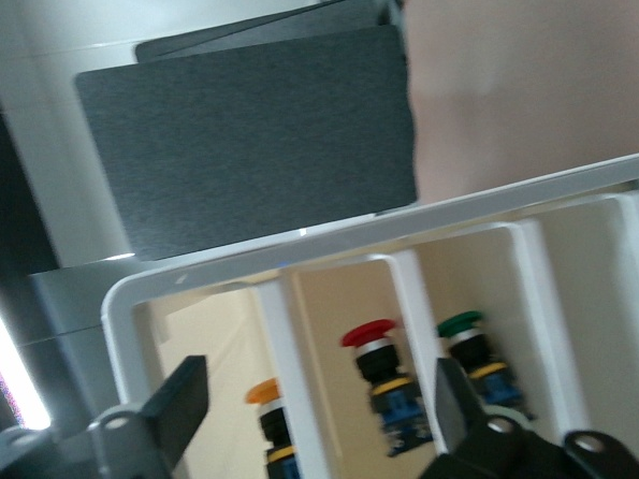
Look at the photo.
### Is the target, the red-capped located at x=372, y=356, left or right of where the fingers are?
Right

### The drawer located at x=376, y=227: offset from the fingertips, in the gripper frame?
Right by 2 centimeters / up by 6 centimeters / forward by 4 centimeters

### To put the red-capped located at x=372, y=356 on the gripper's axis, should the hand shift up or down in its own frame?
Down

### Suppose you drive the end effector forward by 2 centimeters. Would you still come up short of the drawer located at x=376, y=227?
Yes

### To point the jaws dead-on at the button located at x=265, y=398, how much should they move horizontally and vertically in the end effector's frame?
Left by 4 centimeters / down by 5 centimeters

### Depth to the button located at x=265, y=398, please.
25 centimeters

